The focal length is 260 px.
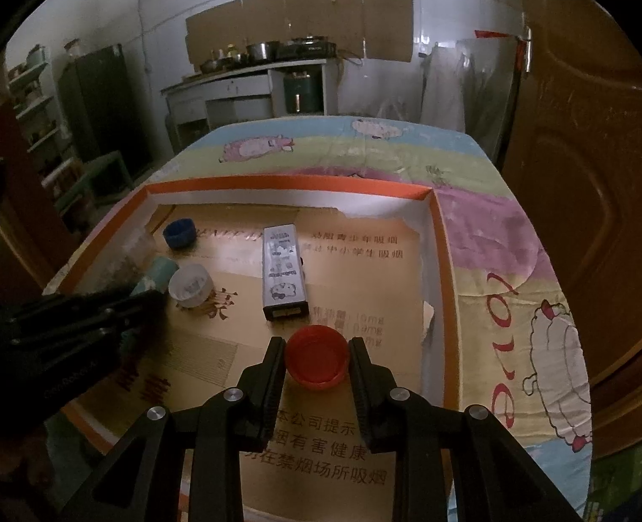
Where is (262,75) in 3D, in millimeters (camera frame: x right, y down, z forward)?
(-338, -1100, 1233)

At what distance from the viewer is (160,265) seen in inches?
6.56

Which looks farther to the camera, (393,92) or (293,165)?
(393,92)

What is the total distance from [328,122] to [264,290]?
392mm

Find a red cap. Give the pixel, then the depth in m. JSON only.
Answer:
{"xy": [316, 362], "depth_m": 0.111}

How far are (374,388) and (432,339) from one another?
2.54 inches

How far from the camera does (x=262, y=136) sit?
40.1 cm

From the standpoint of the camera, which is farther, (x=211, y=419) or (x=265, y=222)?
(x=265, y=222)

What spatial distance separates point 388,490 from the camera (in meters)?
0.081

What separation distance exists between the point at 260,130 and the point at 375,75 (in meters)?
1.574

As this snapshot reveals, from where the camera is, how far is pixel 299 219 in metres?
0.215

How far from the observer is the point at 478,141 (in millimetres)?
1121

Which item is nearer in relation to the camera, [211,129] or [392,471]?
[392,471]

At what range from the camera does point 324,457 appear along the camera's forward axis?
9.5 centimetres

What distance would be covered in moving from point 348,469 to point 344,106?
6.602 ft

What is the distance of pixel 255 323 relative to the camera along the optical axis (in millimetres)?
147

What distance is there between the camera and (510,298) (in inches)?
5.97

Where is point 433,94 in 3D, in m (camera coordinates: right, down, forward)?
(0.539, -0.812, 0.984)
